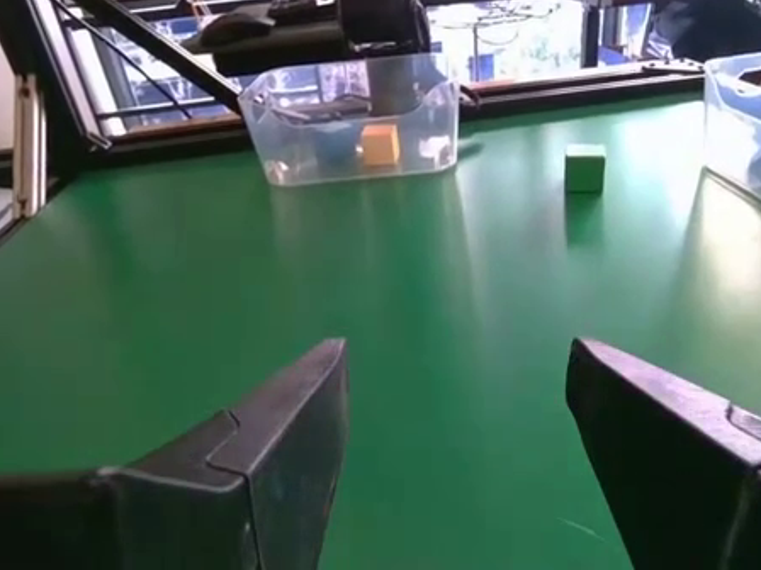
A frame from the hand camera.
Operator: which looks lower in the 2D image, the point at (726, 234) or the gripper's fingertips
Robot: In the 2D image, the gripper's fingertips appear lower than the point at (726, 234).
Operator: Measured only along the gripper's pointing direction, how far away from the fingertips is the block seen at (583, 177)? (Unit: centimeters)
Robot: Roughly 35.4cm ahead of the tips.
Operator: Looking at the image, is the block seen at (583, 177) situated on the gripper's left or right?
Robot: Should be right.
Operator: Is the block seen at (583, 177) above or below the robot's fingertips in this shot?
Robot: The block seen at (583, 177) appears above the robot's fingertips in the shot.
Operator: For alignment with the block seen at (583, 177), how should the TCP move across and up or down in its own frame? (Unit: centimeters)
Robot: It's 12.4cm right and 3.4cm down in the gripper's frame.
